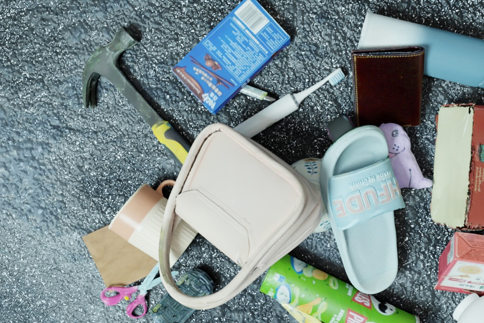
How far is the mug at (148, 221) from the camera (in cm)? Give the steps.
Opposite edges: (130, 196), (192, 241)
True size parallel to the image plane ≈ 11.4 cm
Apparent size = √((192 - 130)² + (241 - 196)²) = 77 px
Focal length ≈ 500 px
Depth = focal length × true size / apparent size = 500 × 11.4 / 77 = 74.0 cm
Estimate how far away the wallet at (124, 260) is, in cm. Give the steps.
Opposite edges: (108, 225), (134, 281)
True size parallel to the image plane ≈ 9.9 cm
Apparent size = √((134 - 108)² + (281 - 225)²) = 62 px
Depth = focal length × true size / apparent size = 500 × 9.9 / 62 = 79.8 cm
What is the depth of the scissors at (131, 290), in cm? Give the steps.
Opposite edges: (100, 297), (159, 269)
True size parallel to the image plane ≈ 10.3 cm
Apparent size = √((159 - 100)² + (297 - 269)²) = 65 px
Depth = focal length × true size / apparent size = 500 × 10.3 / 65 = 79.2 cm
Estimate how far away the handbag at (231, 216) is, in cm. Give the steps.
Opposite edges: (276, 155), (177, 301)
True size parallel to the image plane ≈ 23.5 cm
Apparent size = √((276 - 177)² + (301 - 155)²) = 176 px
Depth = focal length × true size / apparent size = 500 × 23.5 / 176 = 66.8 cm
